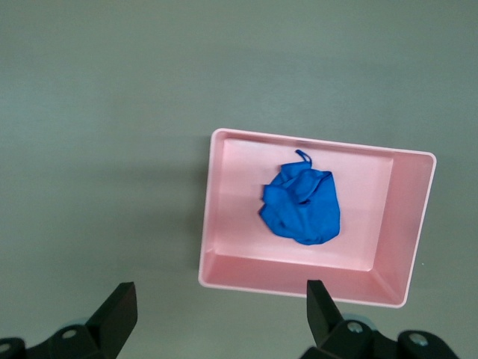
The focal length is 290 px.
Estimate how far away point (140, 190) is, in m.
0.527
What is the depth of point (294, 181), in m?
0.495
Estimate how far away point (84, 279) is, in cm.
55.8
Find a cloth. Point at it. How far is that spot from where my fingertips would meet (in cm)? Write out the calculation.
Where the fingertips would meet: pixel (221, 286), depth ≈ 16.4 cm
Cloth: pixel (301, 211), depth ≈ 47.2 cm
Forward = object depth − fingertip depth = 47.2 − 16.4 = 30.8 cm
Right of the fingertips ≈ 10.9 cm
Down from the fingertips ≈ -1.0 cm
Straight-line distance = √(forward² + right² + down²) = √(30.8² + 10.9² + (-1.0)²) = 32.7 cm
